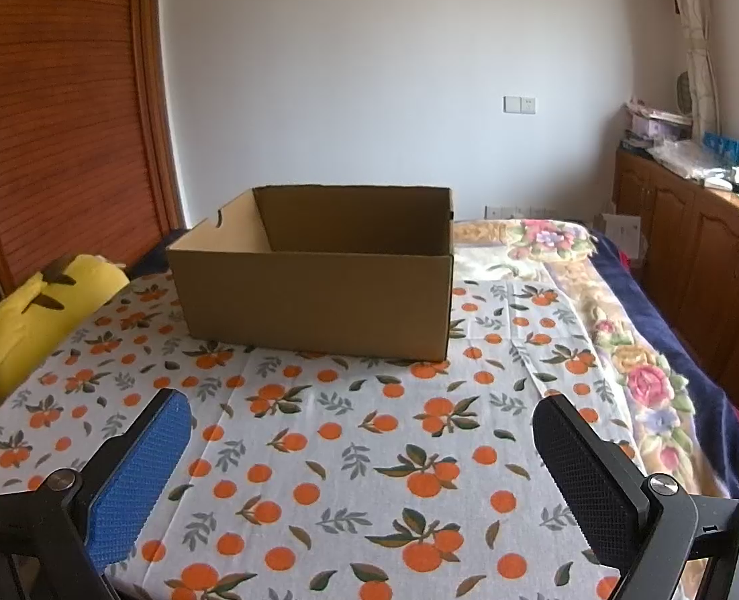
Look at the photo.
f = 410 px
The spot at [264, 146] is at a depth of 211.7 centimetres.
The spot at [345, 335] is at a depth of 42.4 centimetres.
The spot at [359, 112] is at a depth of 197.8 centimetres.
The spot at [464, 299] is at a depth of 53.1 centimetres.
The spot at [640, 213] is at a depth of 170.9 centimetres.
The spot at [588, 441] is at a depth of 8.1 centimetres.
